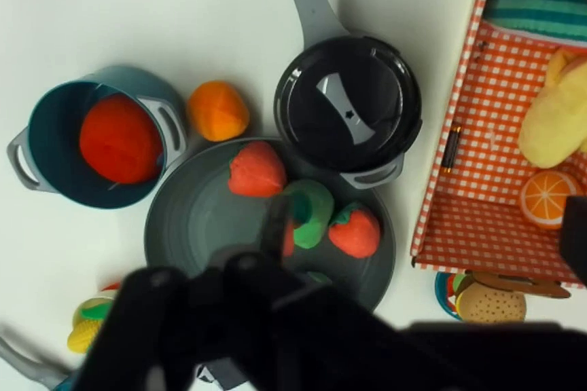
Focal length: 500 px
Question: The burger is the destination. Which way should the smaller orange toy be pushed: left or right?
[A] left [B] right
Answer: [B]

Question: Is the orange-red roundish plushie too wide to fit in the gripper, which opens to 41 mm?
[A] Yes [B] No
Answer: [A]

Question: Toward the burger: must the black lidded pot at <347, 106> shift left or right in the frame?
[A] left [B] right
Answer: [B]

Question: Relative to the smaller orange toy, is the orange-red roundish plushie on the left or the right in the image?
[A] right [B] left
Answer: [B]

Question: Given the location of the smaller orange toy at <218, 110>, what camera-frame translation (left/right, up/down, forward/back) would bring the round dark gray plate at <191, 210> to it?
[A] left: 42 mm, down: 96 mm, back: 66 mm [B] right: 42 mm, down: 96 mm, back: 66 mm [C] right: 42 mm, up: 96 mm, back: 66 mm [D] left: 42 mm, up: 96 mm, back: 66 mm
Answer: [C]

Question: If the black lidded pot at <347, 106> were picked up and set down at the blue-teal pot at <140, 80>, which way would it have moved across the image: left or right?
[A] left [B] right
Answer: [A]

